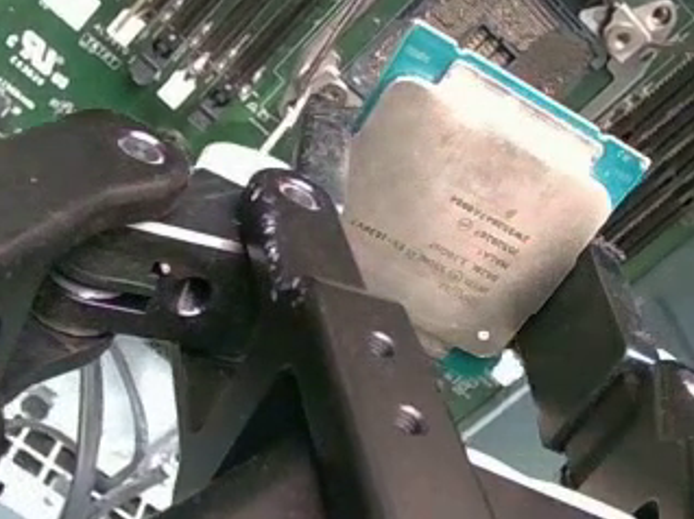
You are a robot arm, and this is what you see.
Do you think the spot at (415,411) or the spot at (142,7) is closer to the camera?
spot at (415,411)

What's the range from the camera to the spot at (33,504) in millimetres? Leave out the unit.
233

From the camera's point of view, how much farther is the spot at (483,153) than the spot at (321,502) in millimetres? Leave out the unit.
60

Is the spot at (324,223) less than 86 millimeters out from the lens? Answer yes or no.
no

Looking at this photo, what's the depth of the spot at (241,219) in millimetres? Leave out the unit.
110

